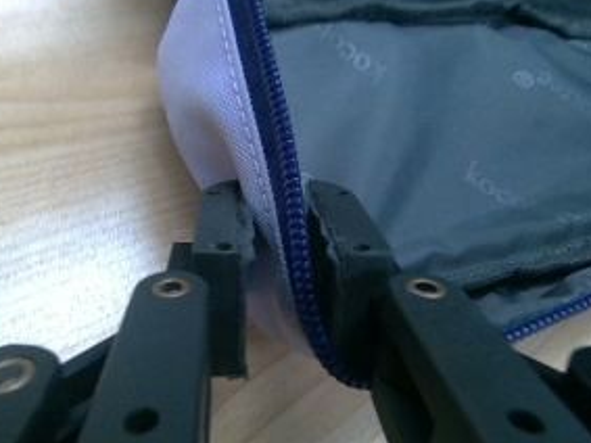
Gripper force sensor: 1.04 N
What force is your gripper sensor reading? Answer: My gripper force sensor reads 1.04 N.
Tell me the distance from the camera to point column 182, row 195. Answer in a sentence. Answer: It's 13.1 cm away.
If you measured from the camera, would point column 21, row 247 or point column 458, row 153 be closer? Tell me briefly. Answer: Point column 21, row 247, by the look of it.
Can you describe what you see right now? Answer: My two dark gripper fingers are pinching the edge of an open, zippered fabric bag or pouch with a grey lining, on a light wood-look surface.
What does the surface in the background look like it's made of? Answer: Light wood or wood-effect laminate.
distance camera the blue zipper at pixel column 282, row 187
Answer in a sentence. Answer: The depth is 8.9 cm.
Is point column 207, row 337 nearer the camera than point column 126, row 34 is? Answer: yes
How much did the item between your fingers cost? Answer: I can't tell its price from what I see.
